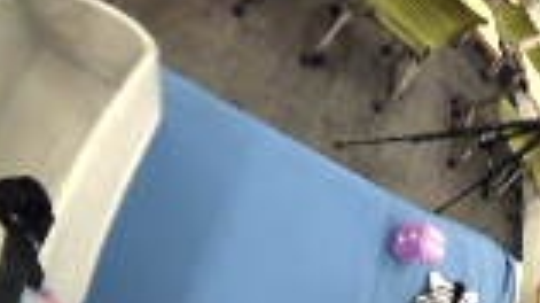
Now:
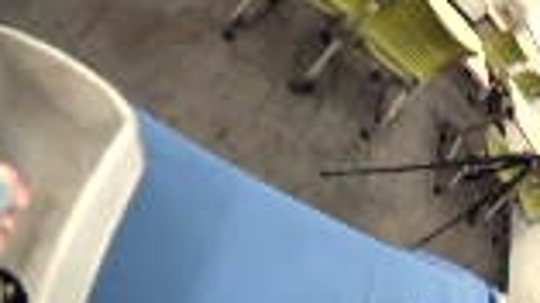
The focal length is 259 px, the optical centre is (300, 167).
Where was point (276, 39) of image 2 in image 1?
[286, 13]
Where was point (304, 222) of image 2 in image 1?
[320, 171]
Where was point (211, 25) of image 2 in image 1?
[220, 2]
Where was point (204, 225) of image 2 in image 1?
[221, 173]
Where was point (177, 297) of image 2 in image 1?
[193, 245]
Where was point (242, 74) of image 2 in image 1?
[252, 47]
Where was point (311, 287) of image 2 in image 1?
[328, 237]
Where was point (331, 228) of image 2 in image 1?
[348, 180]
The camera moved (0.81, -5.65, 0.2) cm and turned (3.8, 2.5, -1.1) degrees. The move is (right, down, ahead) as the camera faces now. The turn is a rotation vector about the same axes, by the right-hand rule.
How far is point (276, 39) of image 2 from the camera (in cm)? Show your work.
Same point in image 1: (286, 13)
Lens distortion: too large to triangulate
Depth ≈ 147.6 cm
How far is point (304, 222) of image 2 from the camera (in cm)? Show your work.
Same point in image 1: (320, 171)
Lens distortion: small
Without the rotation = (320, 171) rotated by (-3.8, -2.5, 1.1) degrees = (308, 188)
Parallax in y = 188 - 222 = -34 px
Pixels from centre = 188 - 167 = 21 px
Depth = (focal length * move down - pixels from centre * move ahead) / parallax = (259 * (-5.65) - 21 * 0.2) / (-34) = (-1463.35 - 4.2) / (-34) = -1467.55 / (-34) = 43.2 cm
